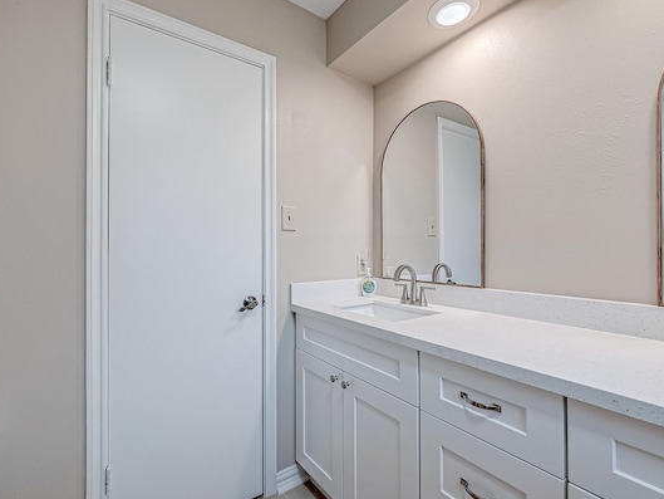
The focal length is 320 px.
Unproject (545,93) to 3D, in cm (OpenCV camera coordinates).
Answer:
(84, -62, 130)

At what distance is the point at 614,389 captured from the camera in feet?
2.26

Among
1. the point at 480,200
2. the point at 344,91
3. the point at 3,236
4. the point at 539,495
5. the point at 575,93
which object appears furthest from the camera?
the point at 344,91

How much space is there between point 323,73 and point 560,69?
114 cm

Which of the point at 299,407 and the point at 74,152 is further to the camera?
the point at 299,407

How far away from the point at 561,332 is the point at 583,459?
510 mm

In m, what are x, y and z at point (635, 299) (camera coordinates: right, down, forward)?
(1.00, 0.16, 1.10)

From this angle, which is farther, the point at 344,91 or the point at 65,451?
the point at 344,91

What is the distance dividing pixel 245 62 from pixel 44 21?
2.42ft

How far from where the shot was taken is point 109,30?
119 cm

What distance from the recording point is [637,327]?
42.5 inches

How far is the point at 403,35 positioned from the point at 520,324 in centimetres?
141

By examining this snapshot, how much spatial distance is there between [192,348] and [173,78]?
115 cm

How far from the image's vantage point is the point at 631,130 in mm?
1099

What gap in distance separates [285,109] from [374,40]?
0.56m

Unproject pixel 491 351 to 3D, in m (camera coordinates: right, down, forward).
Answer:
(0.44, 0.28, 0.92)

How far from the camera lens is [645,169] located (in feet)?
3.53

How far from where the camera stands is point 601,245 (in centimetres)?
117

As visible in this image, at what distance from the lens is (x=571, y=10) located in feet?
4.02

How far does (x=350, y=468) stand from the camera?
52.6 inches

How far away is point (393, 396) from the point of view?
1149mm

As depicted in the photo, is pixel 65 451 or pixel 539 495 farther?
pixel 65 451

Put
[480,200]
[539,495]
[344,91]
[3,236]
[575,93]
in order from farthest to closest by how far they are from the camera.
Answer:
[344,91], [480,200], [575,93], [3,236], [539,495]
